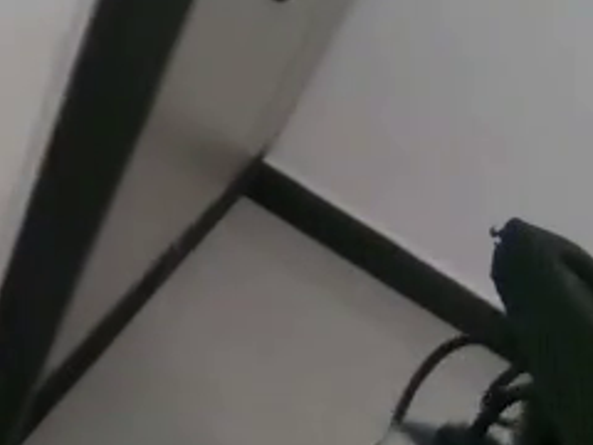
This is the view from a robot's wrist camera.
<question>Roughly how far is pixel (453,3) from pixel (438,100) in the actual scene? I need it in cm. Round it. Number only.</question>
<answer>12</answer>
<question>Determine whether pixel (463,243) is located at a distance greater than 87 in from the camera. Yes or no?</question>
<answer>no</answer>
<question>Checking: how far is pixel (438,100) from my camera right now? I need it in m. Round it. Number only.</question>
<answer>1.13</answer>
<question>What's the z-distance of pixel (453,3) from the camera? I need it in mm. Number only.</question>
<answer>1075</answer>
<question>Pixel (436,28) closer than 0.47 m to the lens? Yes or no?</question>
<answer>no</answer>
